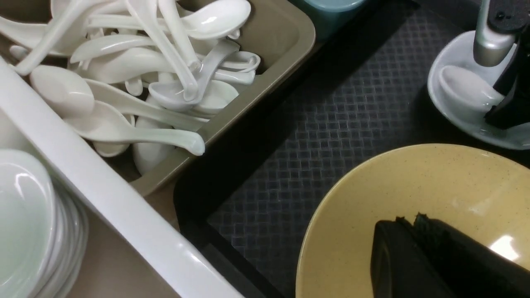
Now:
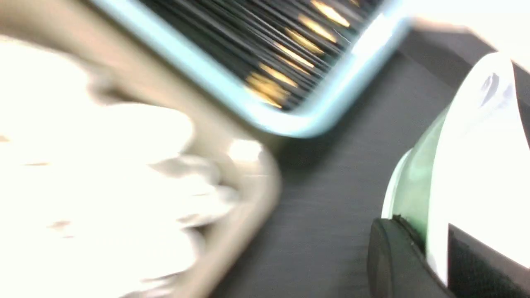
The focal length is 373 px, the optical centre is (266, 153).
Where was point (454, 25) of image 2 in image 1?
out of view
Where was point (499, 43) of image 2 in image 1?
out of view
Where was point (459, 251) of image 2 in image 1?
on the gripper
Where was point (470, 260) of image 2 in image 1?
on the gripper
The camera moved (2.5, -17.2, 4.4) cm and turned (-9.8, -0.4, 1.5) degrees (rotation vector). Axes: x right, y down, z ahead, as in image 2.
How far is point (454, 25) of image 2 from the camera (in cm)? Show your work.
Match in image 1: out of view, so can't triangulate
Estimated depth ≈ 37.5 cm
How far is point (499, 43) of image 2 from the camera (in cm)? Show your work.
Match in image 1: out of view, so can't triangulate
Estimated depth ≈ 37.1 cm
